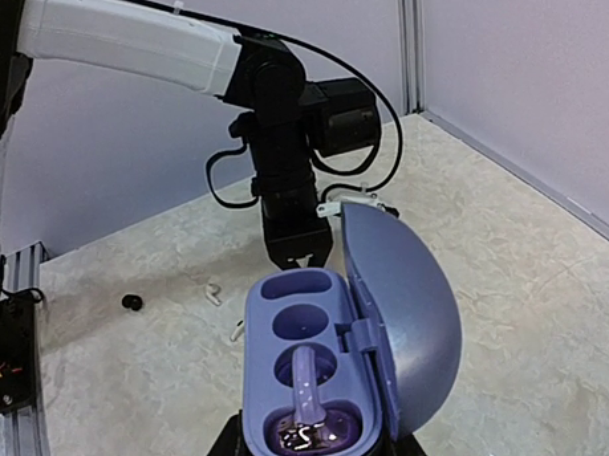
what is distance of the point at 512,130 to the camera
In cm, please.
about 63.9cm
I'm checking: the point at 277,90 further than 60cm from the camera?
no
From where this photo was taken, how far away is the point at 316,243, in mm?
about 448mm
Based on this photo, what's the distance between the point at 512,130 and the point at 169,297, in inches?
about 21.8in
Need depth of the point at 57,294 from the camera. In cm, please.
about 57.3cm
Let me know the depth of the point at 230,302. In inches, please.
about 20.7in
